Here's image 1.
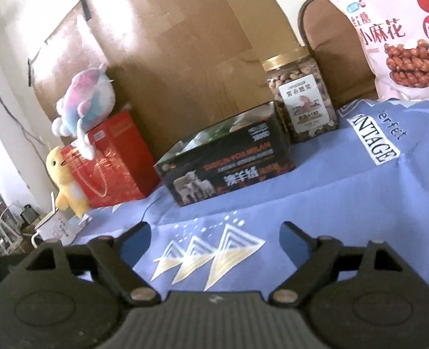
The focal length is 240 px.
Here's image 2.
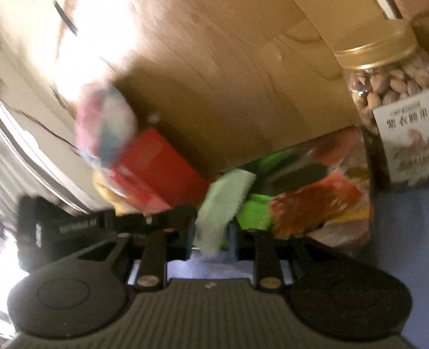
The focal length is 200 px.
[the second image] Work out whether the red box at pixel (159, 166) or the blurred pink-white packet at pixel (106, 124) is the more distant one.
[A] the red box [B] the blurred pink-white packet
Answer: A
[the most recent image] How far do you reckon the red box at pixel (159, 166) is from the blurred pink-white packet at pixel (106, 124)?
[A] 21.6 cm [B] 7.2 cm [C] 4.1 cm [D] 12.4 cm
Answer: D
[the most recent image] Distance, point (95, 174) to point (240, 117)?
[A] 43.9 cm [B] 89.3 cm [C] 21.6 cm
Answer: A
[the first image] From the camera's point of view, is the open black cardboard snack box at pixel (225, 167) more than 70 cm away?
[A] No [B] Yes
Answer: A
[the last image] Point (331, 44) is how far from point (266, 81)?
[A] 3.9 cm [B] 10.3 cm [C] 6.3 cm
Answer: B
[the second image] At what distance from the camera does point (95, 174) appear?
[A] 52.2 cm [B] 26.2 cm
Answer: A
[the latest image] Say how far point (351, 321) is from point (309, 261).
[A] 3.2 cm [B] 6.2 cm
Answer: A
